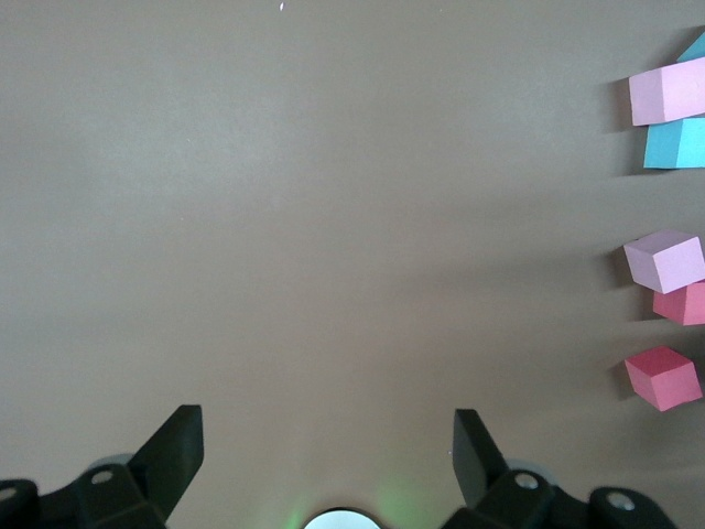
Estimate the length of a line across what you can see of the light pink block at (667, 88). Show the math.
Physical span: about 6.2 cm
Edges: (663, 67), (675, 119)
Span in pixels = sqrt((675 - 663)^2 + (119 - 67)^2) = 53 px
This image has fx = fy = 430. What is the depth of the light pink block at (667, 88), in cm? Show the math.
Depth = focal length * physical span / span in pixels = 430 * 6.2 / 53 = 50.3 cm
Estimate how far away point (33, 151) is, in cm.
57.3
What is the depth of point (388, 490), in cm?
69.9
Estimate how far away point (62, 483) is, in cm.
69.3
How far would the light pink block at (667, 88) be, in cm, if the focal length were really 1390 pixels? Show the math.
Depth = focal length * physical span / span in pixels = 1390 * 6.2 / 53 = 162.6 cm
